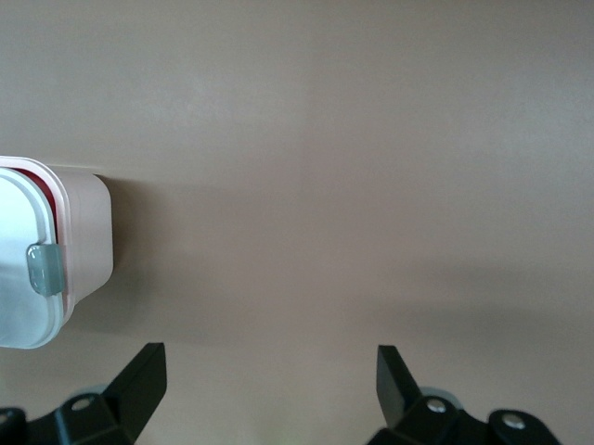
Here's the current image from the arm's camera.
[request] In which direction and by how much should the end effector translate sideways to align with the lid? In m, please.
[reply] 0.314 meters to the left.
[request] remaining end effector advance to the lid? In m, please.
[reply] About 0.273 meters.
